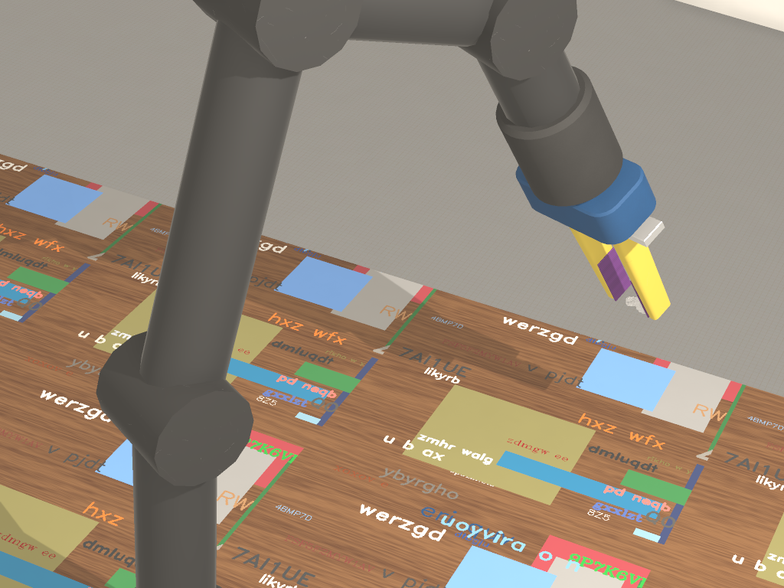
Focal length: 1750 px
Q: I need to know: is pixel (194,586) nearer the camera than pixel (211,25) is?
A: Yes
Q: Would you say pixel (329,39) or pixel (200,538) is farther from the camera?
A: The farther one is pixel (200,538).
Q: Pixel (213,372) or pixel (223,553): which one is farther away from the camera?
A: That would be pixel (223,553).
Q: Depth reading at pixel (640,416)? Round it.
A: Roughly 48 in.
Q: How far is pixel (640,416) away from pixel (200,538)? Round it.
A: About 16 in.
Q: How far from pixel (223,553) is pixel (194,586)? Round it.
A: I'd say 5 in.
